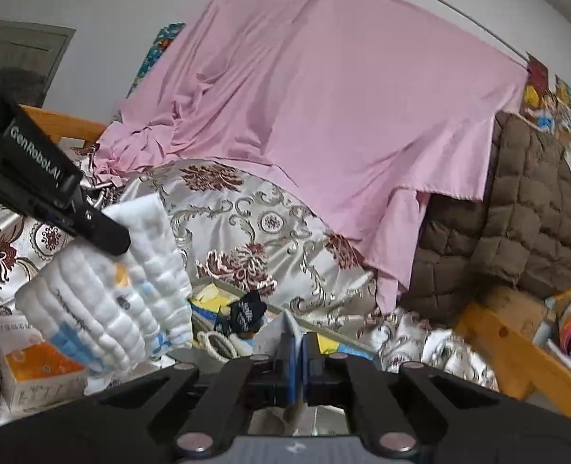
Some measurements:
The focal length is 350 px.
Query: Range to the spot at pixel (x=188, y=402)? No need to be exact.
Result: It's 7 cm away.
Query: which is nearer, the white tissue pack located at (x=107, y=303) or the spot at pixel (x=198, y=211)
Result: It's the white tissue pack located at (x=107, y=303).
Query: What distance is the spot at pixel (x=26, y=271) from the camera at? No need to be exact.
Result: It's 36 cm away.
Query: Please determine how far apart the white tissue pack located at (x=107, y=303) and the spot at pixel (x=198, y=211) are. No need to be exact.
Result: roughly 56 cm
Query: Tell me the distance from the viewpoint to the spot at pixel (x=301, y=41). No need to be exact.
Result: The depth is 115 cm.
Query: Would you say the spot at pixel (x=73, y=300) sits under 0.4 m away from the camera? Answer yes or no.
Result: yes
